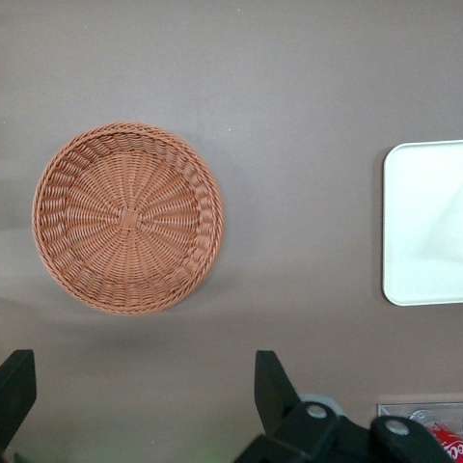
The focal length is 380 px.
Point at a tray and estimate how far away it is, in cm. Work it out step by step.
Location: (429, 222)
Opposite edges: (432, 142), (432, 304)
Size in pixels = 304 - 142 = 162 px
Actual size ~ 26.5 cm
Distance = focal length * actual size / size in pixels = 380 * 26.5 / 162 = 62.2 cm
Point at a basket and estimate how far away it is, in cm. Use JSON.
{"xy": [128, 218], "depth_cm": 61.2}
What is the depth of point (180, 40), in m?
0.58
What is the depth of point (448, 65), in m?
0.58
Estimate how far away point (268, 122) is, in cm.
59.6
